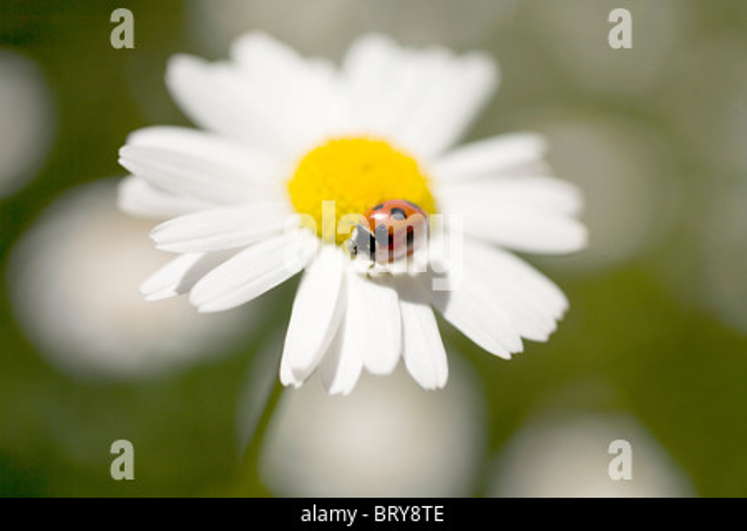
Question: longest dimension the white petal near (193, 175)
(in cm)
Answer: 1.2 cm.

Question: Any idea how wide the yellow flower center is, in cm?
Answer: 1.1 cm.

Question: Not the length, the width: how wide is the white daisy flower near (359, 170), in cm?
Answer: 3.8 cm.

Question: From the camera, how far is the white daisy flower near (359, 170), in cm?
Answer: 8.9 cm.

